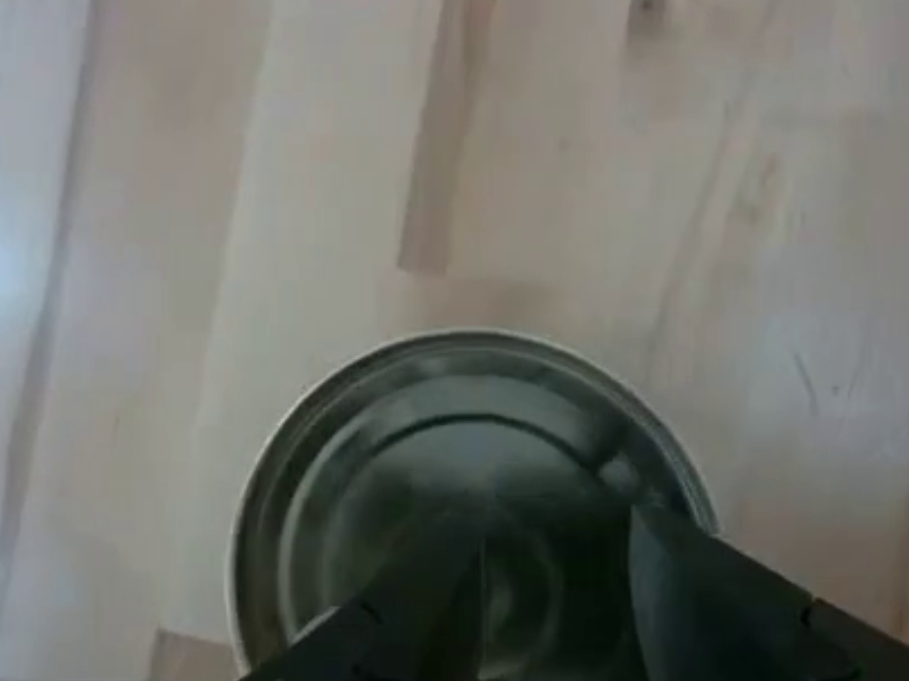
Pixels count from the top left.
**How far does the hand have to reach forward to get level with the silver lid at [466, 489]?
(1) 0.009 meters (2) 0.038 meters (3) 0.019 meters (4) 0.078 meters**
3

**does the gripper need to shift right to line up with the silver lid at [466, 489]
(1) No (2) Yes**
1

